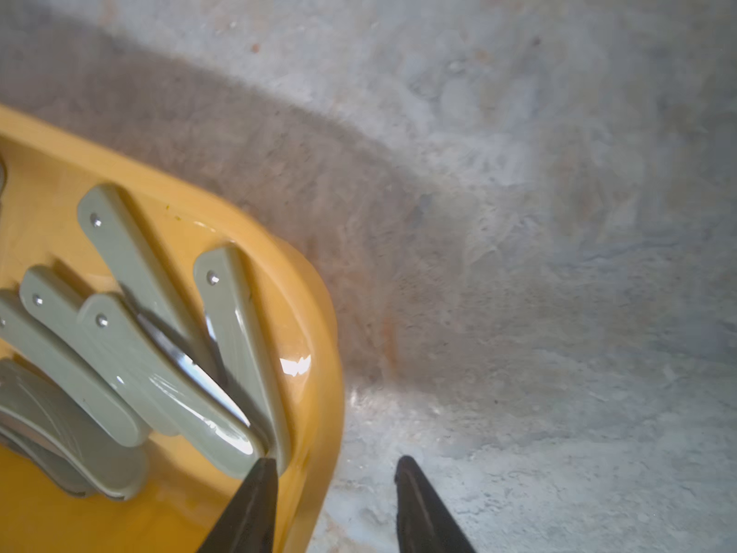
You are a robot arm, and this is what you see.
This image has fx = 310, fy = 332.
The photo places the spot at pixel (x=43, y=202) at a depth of 5.0 inches.
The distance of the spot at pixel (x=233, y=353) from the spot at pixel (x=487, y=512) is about 5.1 inches.
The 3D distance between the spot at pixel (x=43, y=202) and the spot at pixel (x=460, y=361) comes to 7.8 inches.
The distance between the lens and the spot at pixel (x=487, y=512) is 5.6 inches.
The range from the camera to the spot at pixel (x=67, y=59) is 5.4 inches.
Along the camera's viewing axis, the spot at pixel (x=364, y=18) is 4.9 inches out.
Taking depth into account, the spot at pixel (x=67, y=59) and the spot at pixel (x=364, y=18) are 5.6 inches apart.
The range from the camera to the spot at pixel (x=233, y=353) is 4.6 inches.
